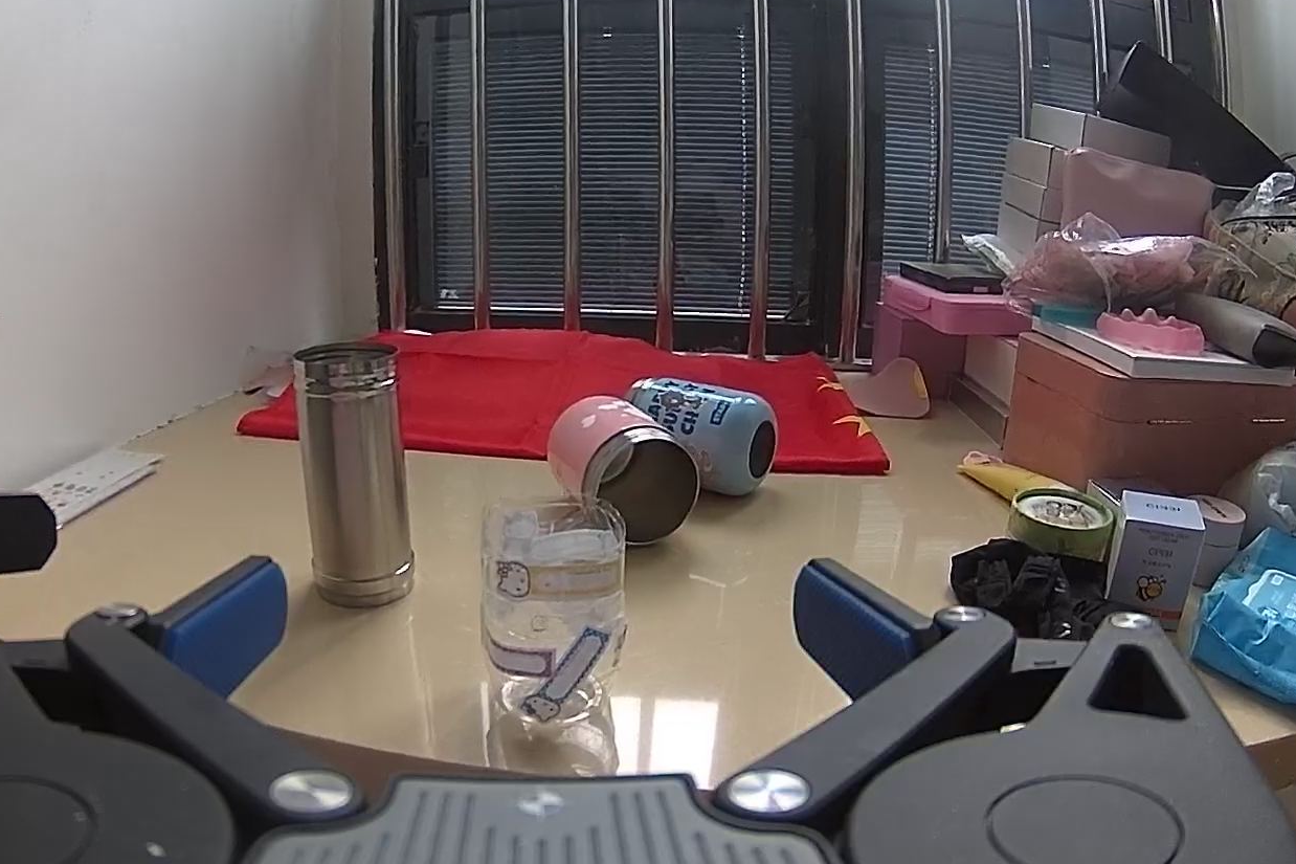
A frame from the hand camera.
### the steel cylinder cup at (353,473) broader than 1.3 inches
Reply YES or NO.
YES.

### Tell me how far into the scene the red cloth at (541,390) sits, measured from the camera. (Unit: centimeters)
Close to 83.2 centimeters.

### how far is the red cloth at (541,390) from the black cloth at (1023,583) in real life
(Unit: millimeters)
It's about 544 millimeters.

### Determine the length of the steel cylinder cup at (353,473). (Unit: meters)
Looks like 0.156 meters.

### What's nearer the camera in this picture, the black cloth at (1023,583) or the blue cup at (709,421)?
The black cloth, by the look of it.

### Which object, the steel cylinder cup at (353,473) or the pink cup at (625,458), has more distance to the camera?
It would be the pink cup.

